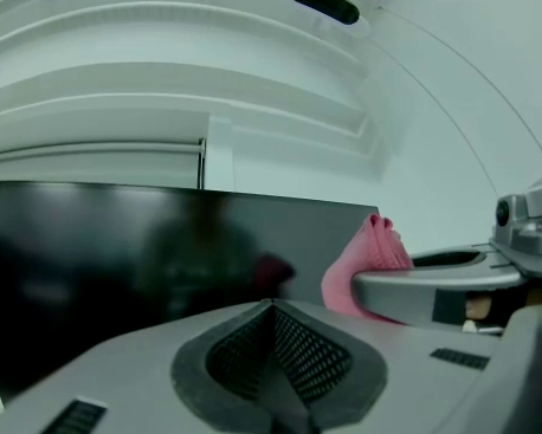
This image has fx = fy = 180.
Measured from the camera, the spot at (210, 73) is 24.1 inches away.
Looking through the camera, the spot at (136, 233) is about 5.9 inches away.
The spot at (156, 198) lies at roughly 6.6 inches from the camera.
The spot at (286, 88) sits 29.5 inches from the camera.
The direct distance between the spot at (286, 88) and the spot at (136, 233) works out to 35.6 inches.
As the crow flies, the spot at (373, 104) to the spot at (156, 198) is 49.6 inches.
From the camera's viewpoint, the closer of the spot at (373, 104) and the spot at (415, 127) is the spot at (415, 127).
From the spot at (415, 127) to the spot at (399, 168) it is 9.5 inches.
